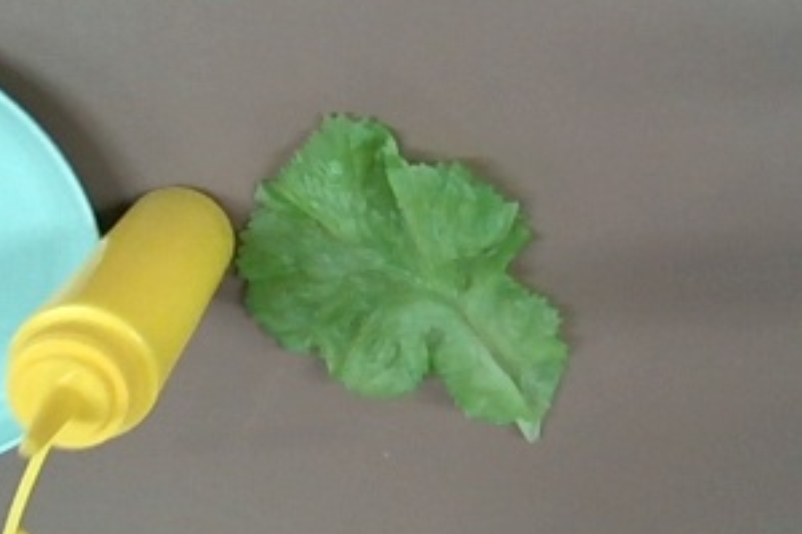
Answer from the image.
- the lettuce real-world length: 153 millimeters
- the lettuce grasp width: 107 millimeters
